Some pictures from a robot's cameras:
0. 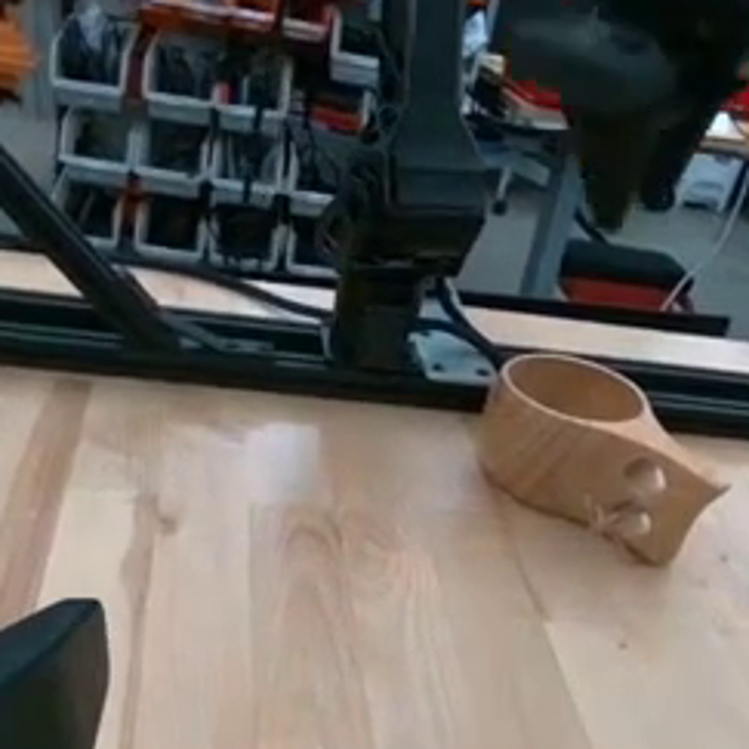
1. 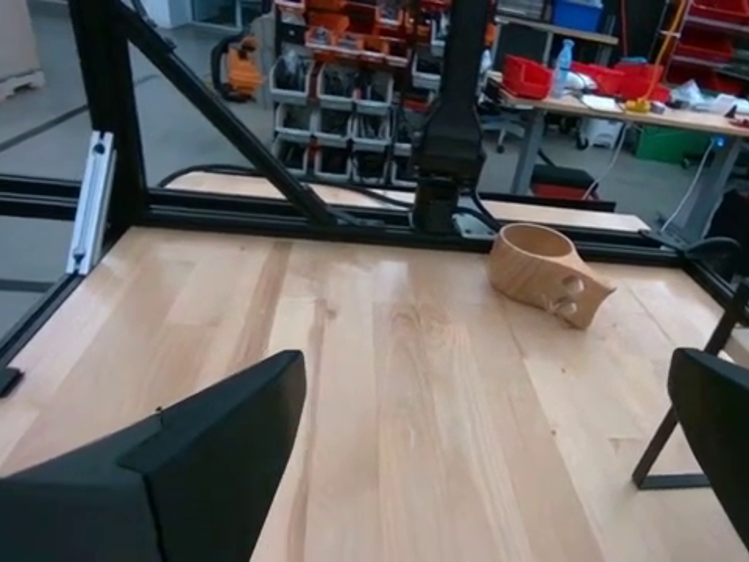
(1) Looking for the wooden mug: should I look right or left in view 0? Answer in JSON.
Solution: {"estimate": "right"}
